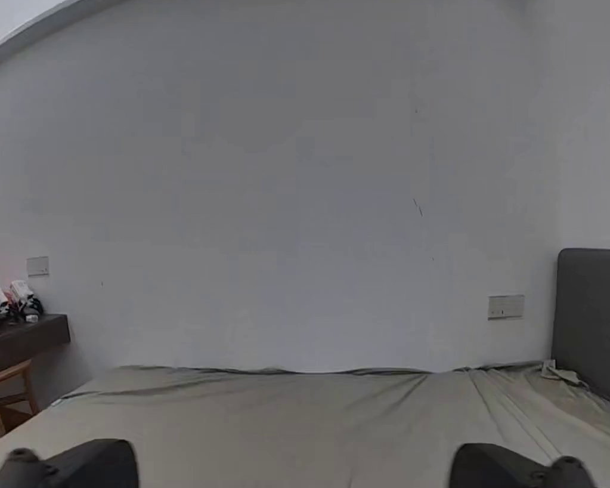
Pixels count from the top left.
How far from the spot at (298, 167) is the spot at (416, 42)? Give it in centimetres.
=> Around 75.4 cm.
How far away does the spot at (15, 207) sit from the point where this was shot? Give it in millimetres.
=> Around 1380 mm.
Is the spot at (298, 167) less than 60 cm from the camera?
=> No.
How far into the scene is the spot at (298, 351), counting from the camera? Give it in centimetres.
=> Around 129.3 cm.
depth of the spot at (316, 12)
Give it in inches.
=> Around 49.9 in.
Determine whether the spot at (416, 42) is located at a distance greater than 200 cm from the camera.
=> No.
